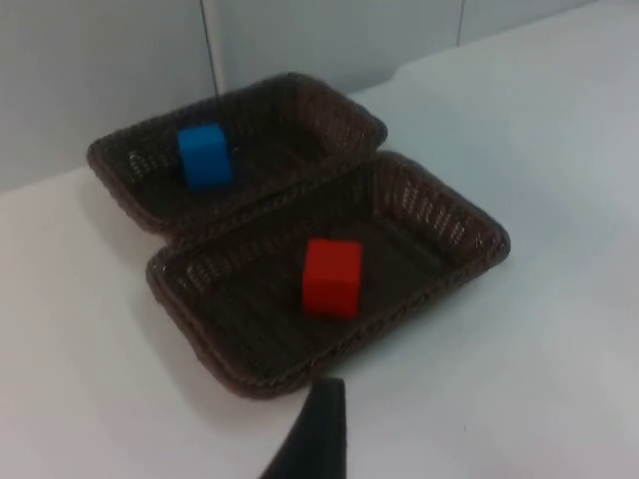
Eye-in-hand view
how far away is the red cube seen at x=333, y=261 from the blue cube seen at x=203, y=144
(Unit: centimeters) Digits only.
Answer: 22.4
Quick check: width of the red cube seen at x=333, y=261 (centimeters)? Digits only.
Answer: 4.9
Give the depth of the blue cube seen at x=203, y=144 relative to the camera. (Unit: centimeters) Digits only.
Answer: 66.0
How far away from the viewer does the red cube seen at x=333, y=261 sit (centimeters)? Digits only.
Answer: 53.6
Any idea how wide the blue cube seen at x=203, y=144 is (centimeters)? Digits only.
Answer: 5.0
